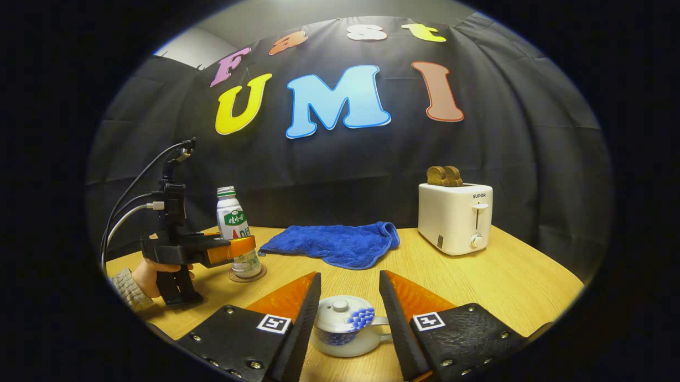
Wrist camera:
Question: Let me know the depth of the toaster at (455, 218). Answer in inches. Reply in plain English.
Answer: The camera is 11.4 inches from the toaster at (455, 218).

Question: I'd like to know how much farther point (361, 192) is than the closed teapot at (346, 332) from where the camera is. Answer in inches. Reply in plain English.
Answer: Estimated 19.1 inches.

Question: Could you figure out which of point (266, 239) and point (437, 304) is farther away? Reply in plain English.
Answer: Farther: point (266, 239)

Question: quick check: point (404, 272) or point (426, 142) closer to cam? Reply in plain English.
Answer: I'd say point (404, 272).

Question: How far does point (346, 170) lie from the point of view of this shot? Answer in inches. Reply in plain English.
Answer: Point (346, 170) sits about 22.7 inches away.

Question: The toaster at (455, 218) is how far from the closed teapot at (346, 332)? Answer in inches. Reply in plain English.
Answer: roughly 12.1 inches

